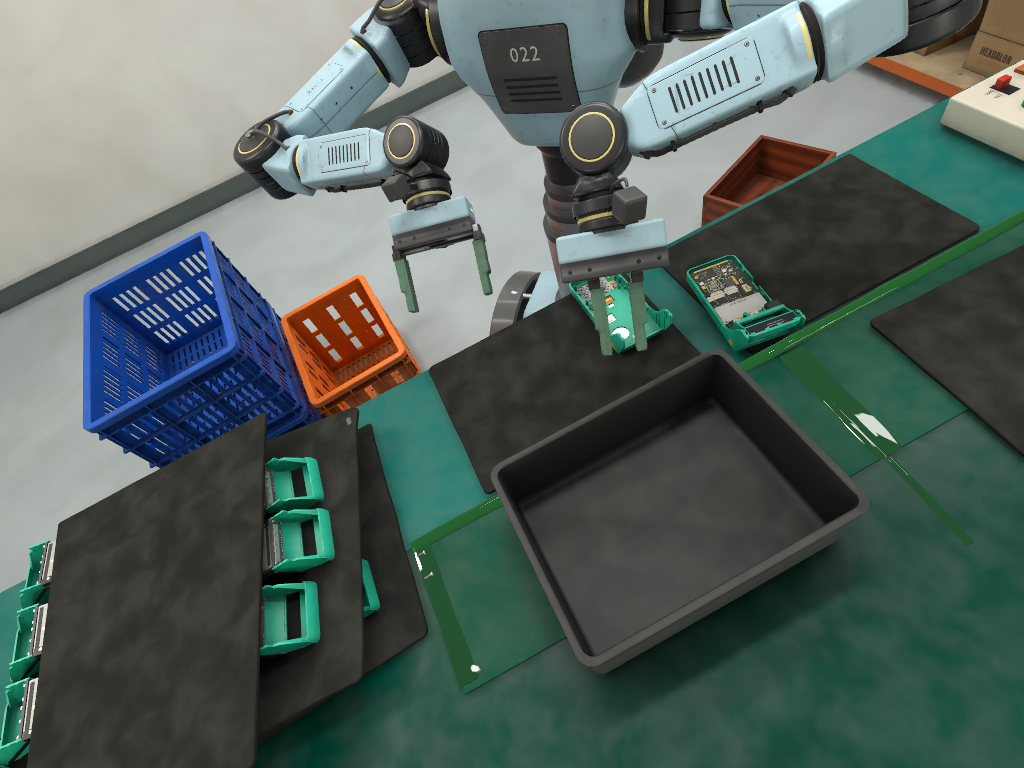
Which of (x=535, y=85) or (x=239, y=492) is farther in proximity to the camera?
(x=535, y=85)

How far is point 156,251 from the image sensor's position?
8.956 ft

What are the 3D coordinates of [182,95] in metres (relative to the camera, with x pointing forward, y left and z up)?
(2.439, 1.503, 1.316)

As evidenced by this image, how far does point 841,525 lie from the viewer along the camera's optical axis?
1.604ft

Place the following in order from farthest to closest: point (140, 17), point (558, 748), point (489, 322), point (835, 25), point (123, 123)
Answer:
point (123, 123)
point (140, 17)
point (489, 322)
point (558, 748)
point (835, 25)

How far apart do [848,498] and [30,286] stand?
11.802ft

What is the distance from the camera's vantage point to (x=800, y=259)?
0.789 metres

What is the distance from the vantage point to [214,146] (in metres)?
2.635

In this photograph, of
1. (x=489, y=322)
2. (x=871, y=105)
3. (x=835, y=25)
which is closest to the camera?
(x=835, y=25)

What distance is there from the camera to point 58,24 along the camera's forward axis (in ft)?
6.942

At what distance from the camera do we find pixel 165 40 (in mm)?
2282

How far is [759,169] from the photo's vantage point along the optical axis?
196.3 centimetres

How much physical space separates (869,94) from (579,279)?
2281 millimetres

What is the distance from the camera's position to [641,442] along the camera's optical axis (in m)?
0.686

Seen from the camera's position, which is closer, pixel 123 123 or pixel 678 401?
pixel 678 401

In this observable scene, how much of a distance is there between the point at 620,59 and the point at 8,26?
8.625 feet

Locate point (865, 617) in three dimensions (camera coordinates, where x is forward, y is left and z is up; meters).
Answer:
(0.532, -0.352, -0.232)

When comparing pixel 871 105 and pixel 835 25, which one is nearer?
pixel 835 25

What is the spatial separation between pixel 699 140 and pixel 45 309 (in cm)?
319.9

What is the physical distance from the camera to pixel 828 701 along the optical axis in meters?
0.503

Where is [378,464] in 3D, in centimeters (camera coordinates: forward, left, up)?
(76.5, 19.1, -11.5)

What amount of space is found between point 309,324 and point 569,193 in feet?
4.696

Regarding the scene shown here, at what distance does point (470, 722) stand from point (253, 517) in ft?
1.122
